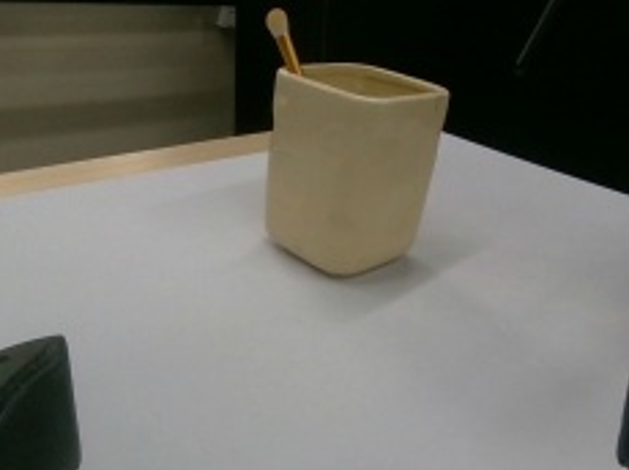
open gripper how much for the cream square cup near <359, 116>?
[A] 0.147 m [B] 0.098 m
[B] 0.098 m

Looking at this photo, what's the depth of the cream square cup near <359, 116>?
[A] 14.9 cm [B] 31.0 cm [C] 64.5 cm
[B] 31.0 cm

